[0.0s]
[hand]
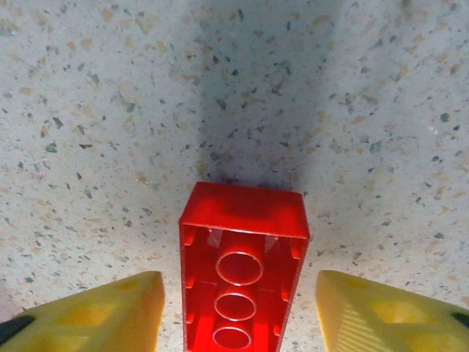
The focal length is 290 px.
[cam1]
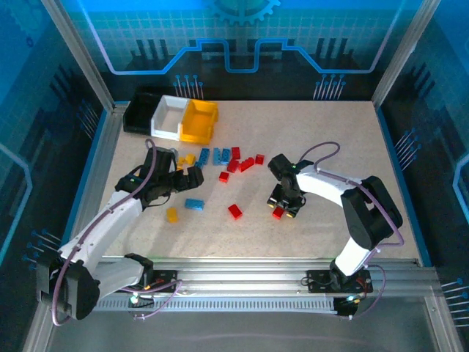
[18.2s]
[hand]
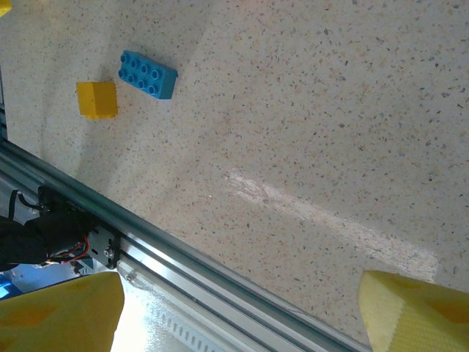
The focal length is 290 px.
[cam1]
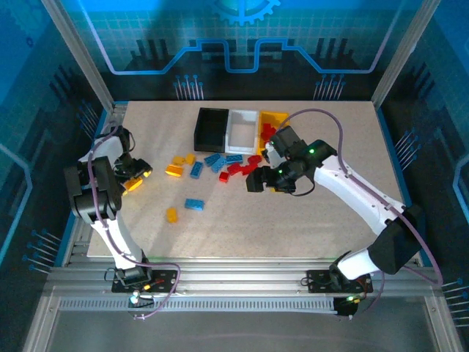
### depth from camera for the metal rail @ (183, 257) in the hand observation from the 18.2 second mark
Its depth is about 376 mm.

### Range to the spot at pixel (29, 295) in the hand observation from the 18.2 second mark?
Close to 73 mm.

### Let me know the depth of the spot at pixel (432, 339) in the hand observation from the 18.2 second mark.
It's 61 mm away.

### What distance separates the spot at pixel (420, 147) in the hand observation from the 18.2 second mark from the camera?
Around 211 mm.

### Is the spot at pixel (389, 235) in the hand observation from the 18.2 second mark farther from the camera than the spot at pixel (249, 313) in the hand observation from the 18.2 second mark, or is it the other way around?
It would be the spot at pixel (249, 313) in the hand observation from the 18.2 second mark.

